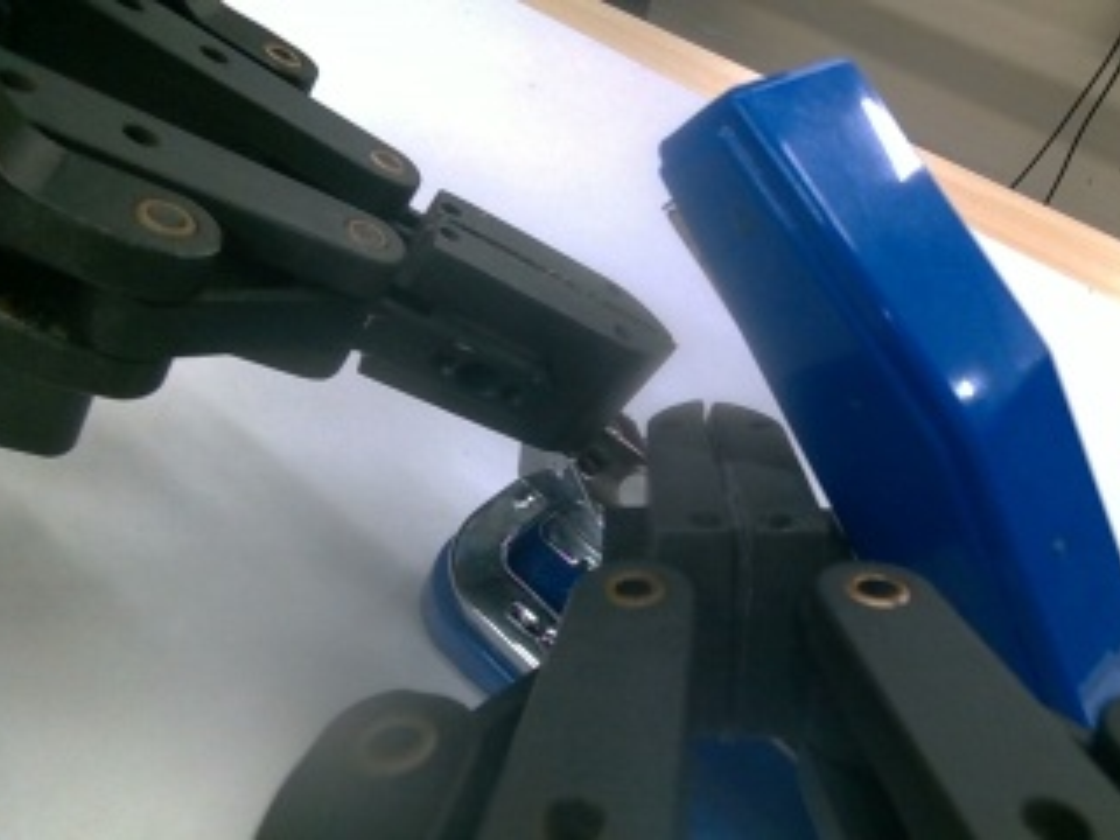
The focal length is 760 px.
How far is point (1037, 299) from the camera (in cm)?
24.4
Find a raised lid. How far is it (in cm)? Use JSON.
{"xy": [897, 330], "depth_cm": 6.8}
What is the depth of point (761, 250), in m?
0.073
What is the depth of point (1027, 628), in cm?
7.0
